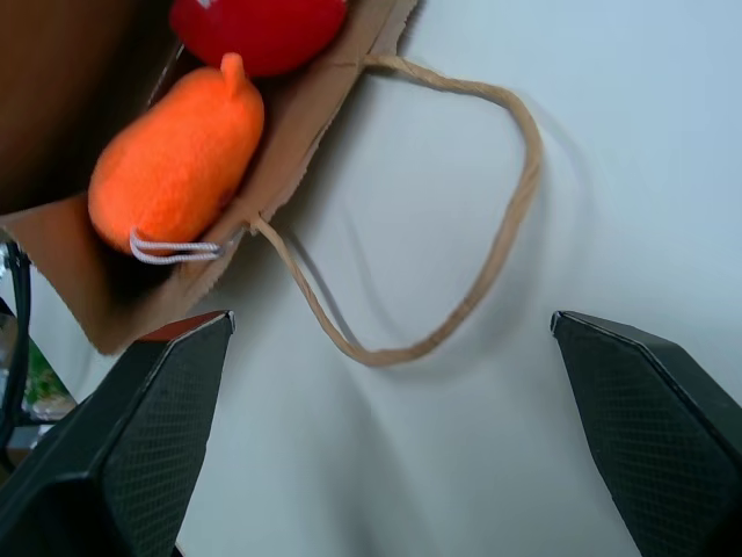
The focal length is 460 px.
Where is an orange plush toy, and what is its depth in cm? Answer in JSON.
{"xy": [166, 176], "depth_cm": 15.5}
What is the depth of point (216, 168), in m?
0.161
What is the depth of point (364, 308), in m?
0.143
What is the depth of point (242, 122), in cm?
16.3
